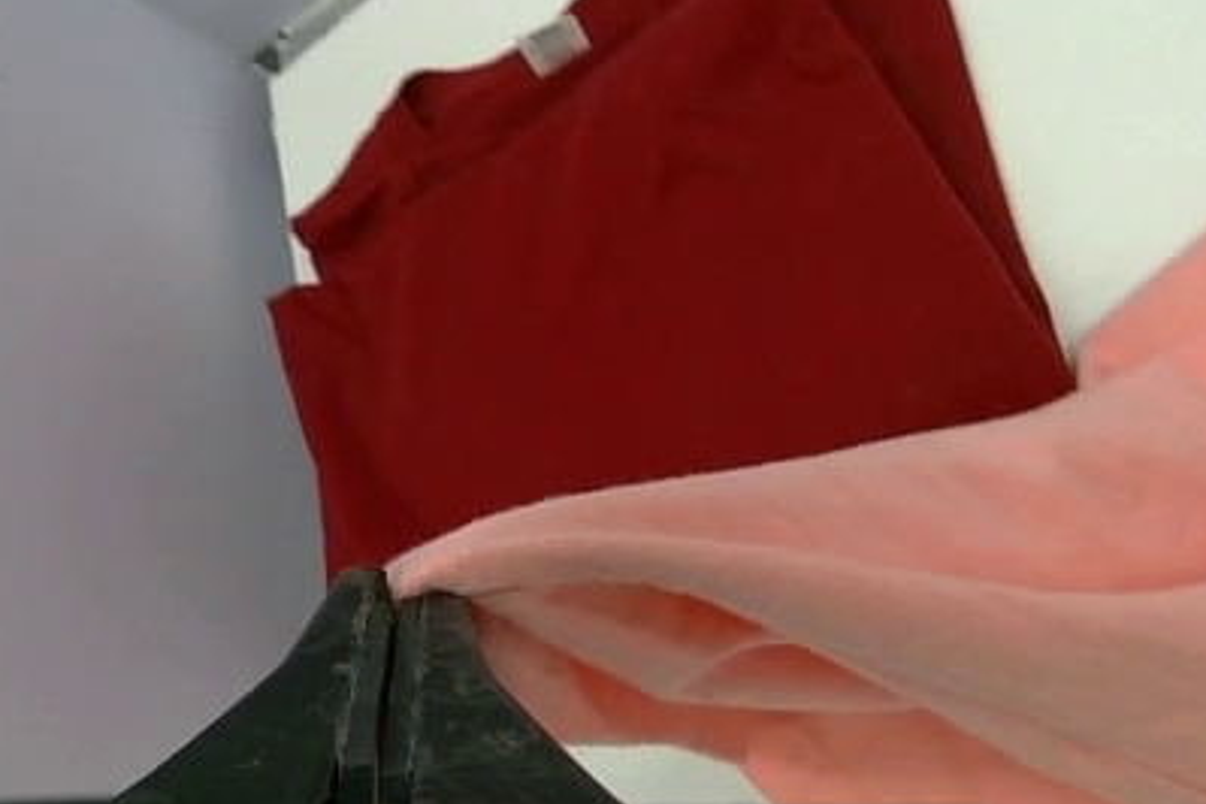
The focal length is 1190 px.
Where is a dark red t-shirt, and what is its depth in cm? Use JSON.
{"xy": [720, 246], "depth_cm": 39.4}
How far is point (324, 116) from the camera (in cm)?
58.7
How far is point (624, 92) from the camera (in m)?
0.42
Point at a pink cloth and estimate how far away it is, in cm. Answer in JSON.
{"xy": [1107, 618], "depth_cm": 25.3}
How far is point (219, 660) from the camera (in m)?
0.48
